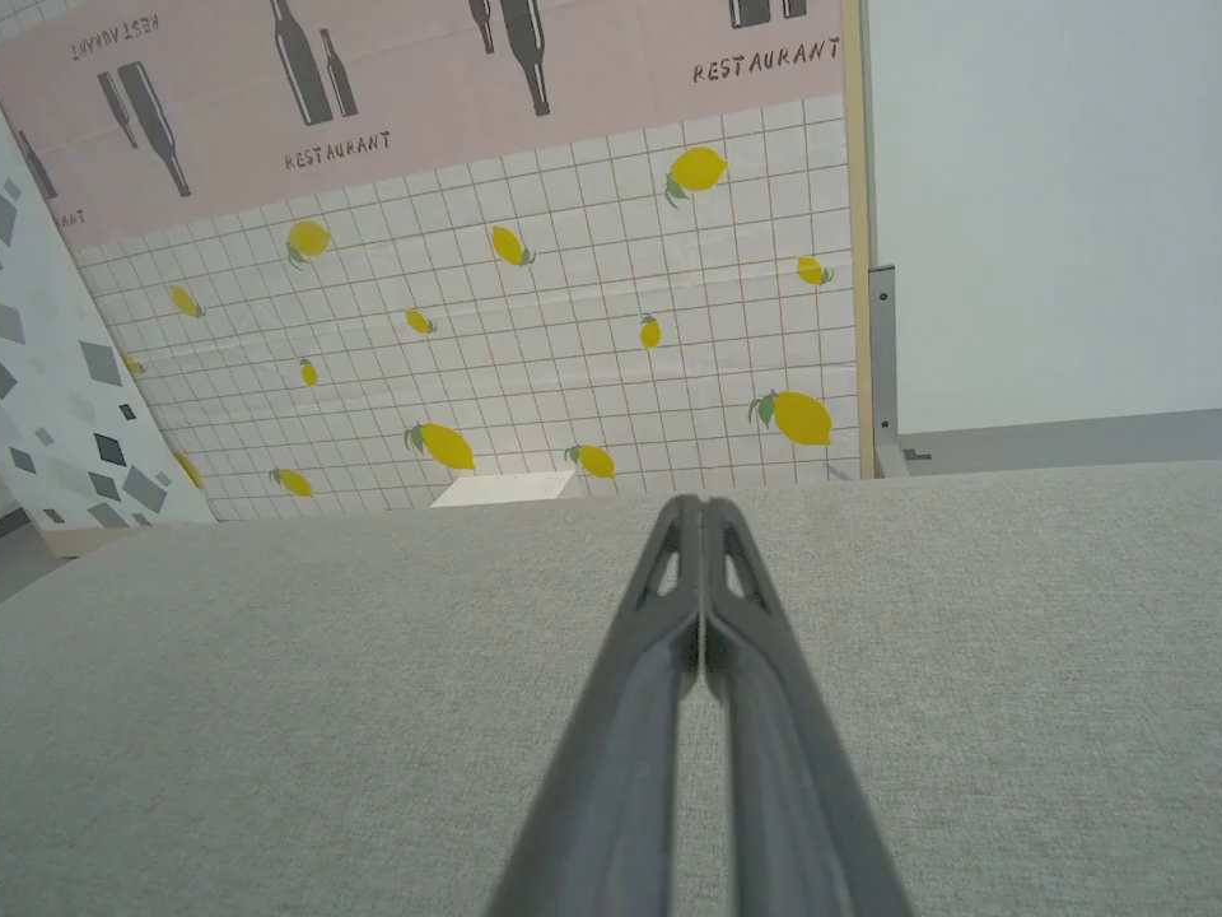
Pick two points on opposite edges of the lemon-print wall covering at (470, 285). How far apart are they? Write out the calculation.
True size ≈ 48.2 cm
Opposite edges: (457, 163), (490, 473)
Size in pixels = sqrt((490 - 457)^2 + (473 - 163)^2) = 312 px
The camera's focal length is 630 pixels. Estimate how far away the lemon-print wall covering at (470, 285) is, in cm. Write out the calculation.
Depth = focal length * true size / size in pixels = 630 * 48.2 / 312 = 97.3 cm
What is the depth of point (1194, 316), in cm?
94.4
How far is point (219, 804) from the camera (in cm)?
25.7
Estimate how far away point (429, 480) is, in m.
1.114
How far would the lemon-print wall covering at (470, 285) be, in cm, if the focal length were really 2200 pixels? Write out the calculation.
Depth = focal length * true size / size in pixels = 2200 * 48.2 / 312 = 339.9 cm
